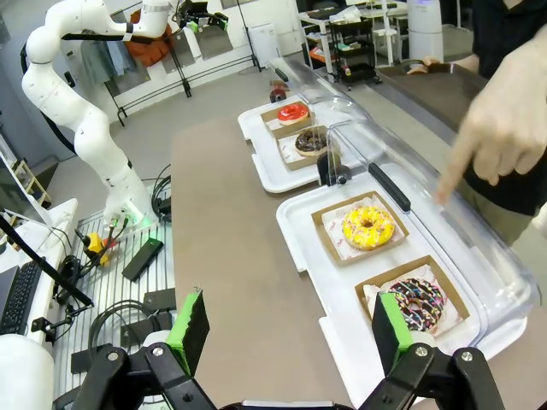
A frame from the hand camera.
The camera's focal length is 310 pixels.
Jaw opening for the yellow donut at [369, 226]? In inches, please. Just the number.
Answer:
3.7
